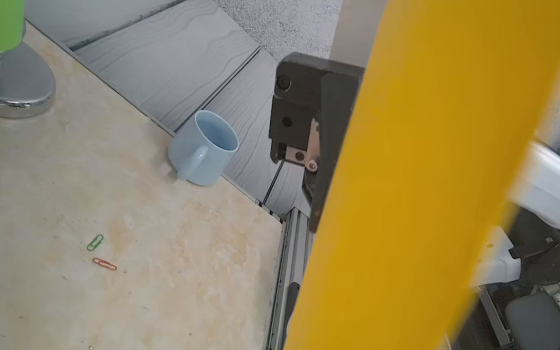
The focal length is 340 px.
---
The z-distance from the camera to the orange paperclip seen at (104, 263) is 41 cm.
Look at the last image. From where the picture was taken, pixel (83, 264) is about 39 cm away.
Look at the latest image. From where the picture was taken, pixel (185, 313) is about 44 cm away.
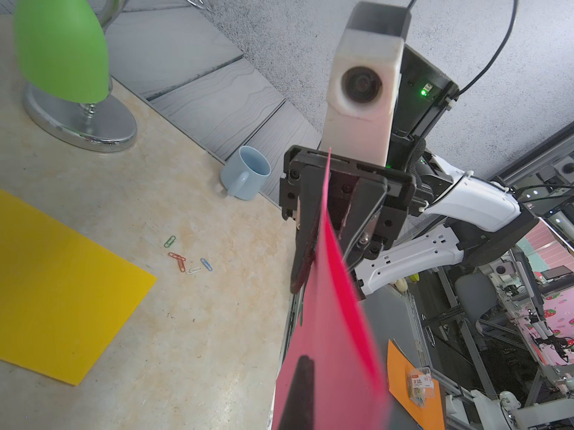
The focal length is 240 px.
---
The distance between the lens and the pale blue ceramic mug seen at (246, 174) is 56 cm.
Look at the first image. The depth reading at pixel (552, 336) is 153 cm.
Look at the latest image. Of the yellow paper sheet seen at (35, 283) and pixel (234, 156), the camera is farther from pixel (234, 156).
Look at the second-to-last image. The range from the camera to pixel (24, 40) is 55 cm.
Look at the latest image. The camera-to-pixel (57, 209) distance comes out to 36 cm.
